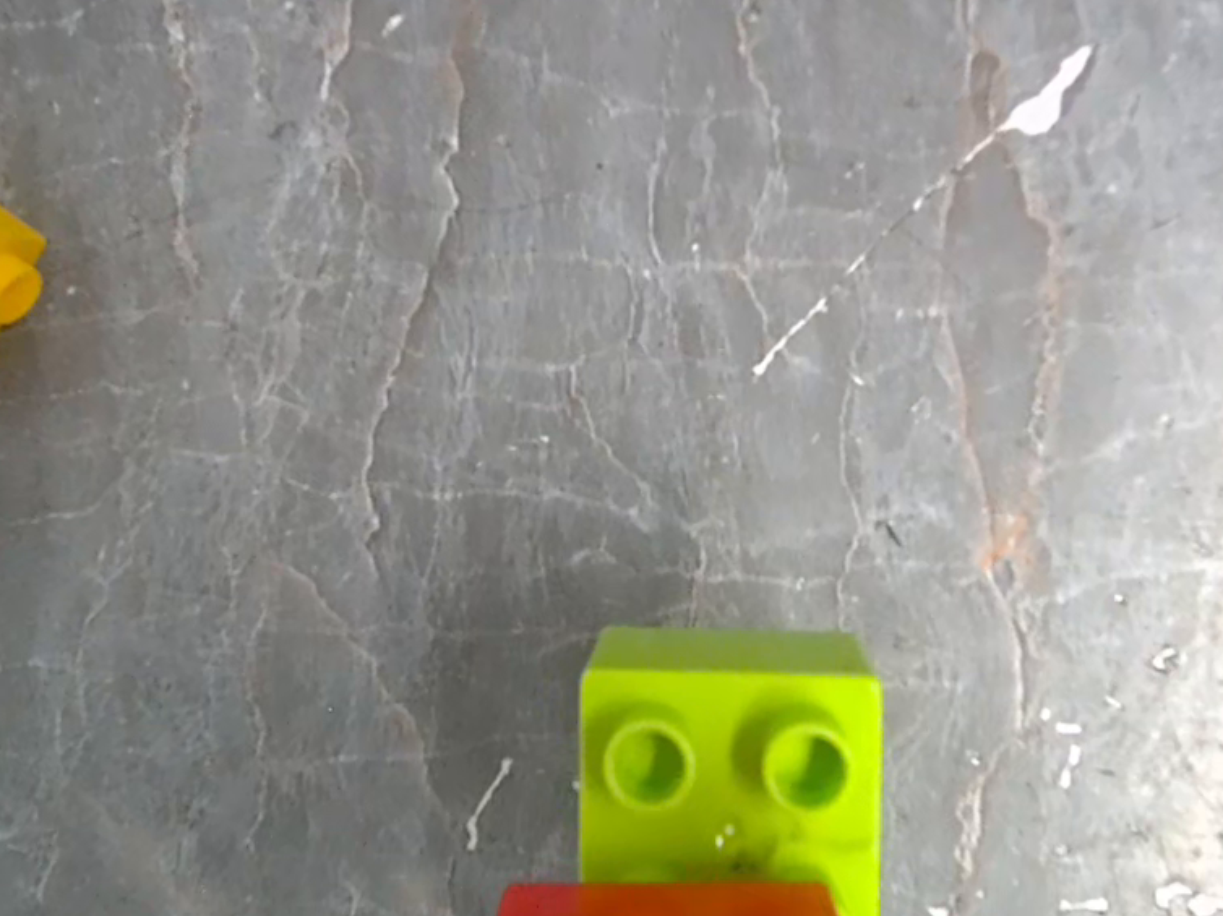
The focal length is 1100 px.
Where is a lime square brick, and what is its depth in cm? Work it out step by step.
Location: (724, 720)
Opposite edges: (583, 789), (880, 792)
Apparent size = √((880 − 583)² + (792 − 789)²) = 297 px
Real size ≈ 3.1 cm
Depth = focal length × real size ÷ apparent size = 1100 × 3.1 ÷ 297 = 11.5 cm
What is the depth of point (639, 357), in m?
0.17
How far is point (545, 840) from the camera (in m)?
0.18
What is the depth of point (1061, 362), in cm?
16.8
